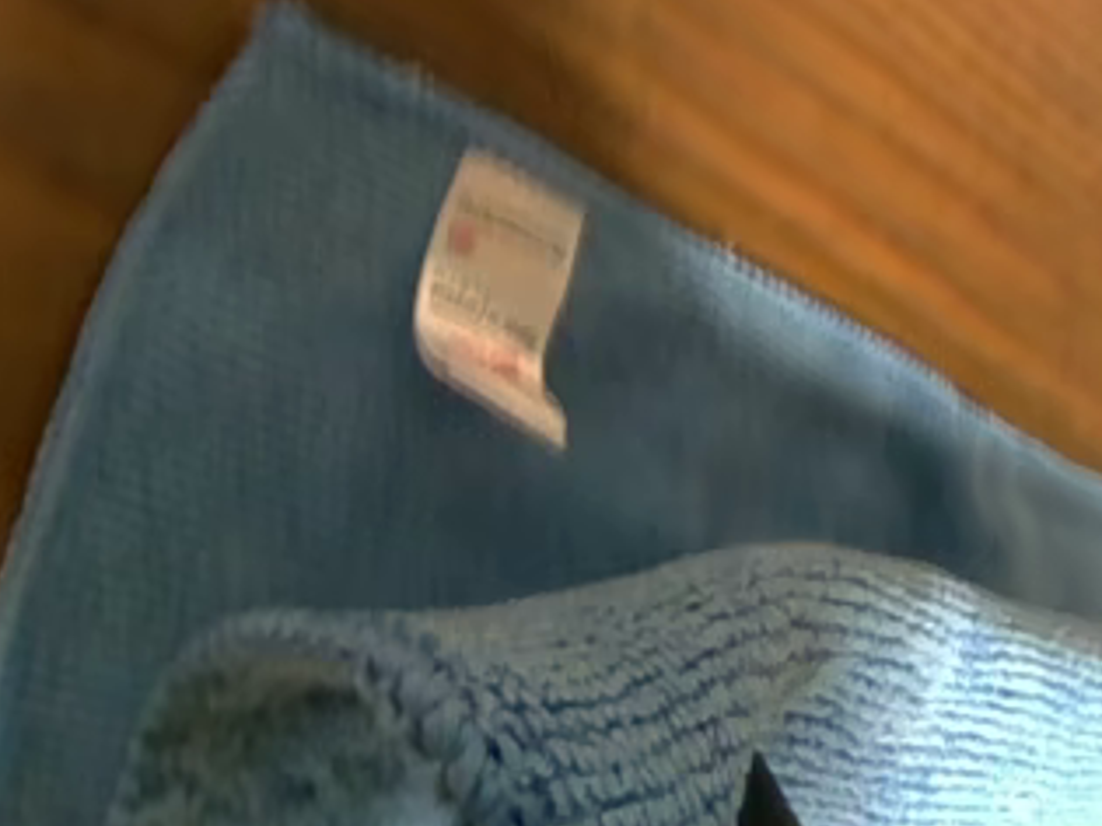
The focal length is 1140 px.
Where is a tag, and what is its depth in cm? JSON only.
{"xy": [505, 236], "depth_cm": 16.3}
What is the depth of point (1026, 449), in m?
0.255
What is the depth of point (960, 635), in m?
0.129
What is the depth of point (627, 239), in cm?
17.7
